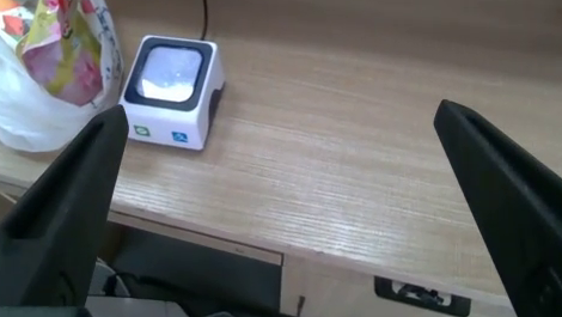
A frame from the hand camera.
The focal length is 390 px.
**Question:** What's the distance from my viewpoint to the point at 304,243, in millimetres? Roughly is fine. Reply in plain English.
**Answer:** Its depth is about 413 millimeters.

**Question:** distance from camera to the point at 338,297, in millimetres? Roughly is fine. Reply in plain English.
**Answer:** Maybe 654 millimeters.

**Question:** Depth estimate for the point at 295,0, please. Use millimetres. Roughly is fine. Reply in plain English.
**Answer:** Close to 576 millimeters.

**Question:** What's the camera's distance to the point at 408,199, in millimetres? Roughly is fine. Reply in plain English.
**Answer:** About 442 millimeters from the camera.

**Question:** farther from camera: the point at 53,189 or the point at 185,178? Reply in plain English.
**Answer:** My answer is the point at 185,178.

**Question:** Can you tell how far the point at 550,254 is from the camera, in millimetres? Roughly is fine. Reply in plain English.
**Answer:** 82 millimeters.

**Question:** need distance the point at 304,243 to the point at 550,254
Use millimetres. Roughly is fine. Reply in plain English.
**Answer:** Estimated: 339 millimeters.

